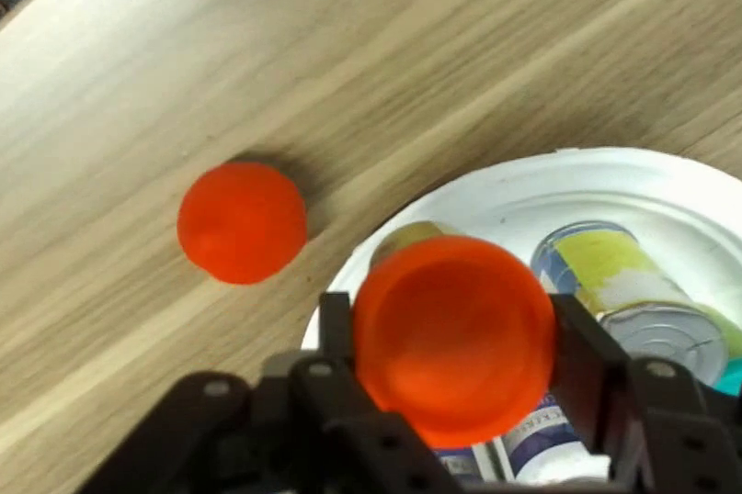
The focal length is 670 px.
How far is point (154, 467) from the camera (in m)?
0.097
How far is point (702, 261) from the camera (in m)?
0.266
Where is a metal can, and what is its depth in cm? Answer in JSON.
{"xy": [591, 262], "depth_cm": 23.9}
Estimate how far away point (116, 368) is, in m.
0.297
